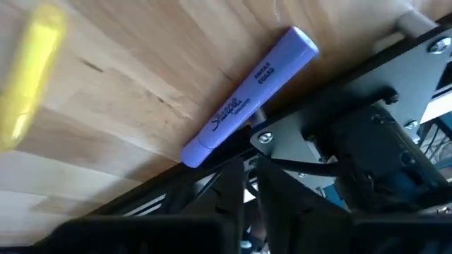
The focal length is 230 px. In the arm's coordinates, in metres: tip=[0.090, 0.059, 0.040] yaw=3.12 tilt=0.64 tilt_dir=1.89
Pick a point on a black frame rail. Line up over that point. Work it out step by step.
Black frame rail: at (352, 75)
Where the gripper would land: (223, 83)
Offset right in the image ≈ 0.075 m
Offset up in the image ≈ 0.006 m
Image right, in the arm's axes = (cos(yaw), sin(yaw)) = (cos(3.12), sin(3.12)) = (-1.000, 0.022)
Image up, in the arm's axes = (-sin(yaw), cos(yaw)) = (-0.022, -1.000)
Move = offset right × image right + offset up × image up = 0.075 × (-1.000, 0.022) + 0.006 × (-0.022, -1.000) = (-0.075, -0.004) m
Target = tip + move = (0.090, 0.059) + (-0.075, -0.004) = (0.015, 0.055) m
Distance to move = √((-0.075)² + (-0.004)²) = 0.075 m
Lined up already (within 0.02 m)? 0.075 ≥ 0.02, so no
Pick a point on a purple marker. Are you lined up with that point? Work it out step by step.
Purple marker: at (248, 95)
Where the gripper would land: (223, 83)
Offset right in the image ≈ 0.011 m
Offset up in the image ≈ 0.001 m
Image right, in the arm's axes = (cos(yaw), sin(yaw)) = (cos(3.12), sin(3.12)) = (-1.000, 0.022)
Image up, in the arm's axes = (-sin(yaw), cos(yaw)) = (-0.022, -1.000)
Move = offset right × image right + offset up × image up = 0.011 × (-1.000, 0.022) + 0.001 × (-0.022, -1.000) = (-0.011, -0.001) m
Target = tip + move = (0.090, 0.059) + (-0.011, -0.001) = (0.079, 0.058) m
Distance to move = √((-0.011)² + (-0.001)²) = 0.011 m
Lined up (within 0.02 m)? 0.011 < 0.02, so yes
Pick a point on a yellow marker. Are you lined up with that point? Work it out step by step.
Yellow marker: at (30, 74)
Where the gripper would land: (223, 83)
Offset right in the image ≈ -0.086 m
Offset up in the image ≈ 0.035 m
Image right, in the arm's axes = (cos(yaw), sin(yaw)) = (cos(3.12), sin(3.12)) = (-1.000, 0.022)
Image up, in the arm's axes = (-sin(yaw), cos(yaw)) = (-0.022, -1.000)
Move = offset right × image right + offset up × image up = -0.086 × (-1.000, 0.022) + 0.035 × (-0.022, -1.000) = (0.085, -0.037) m
Target = tip + move = (0.090, 0.059) + (0.085, -0.037) = (0.175, 0.022) m
Distance to move = √(0.085² + (-0.037)²) = 0.093 m
Lined up (within 0.02 m)? 0.093 ≥ 0.02, so no
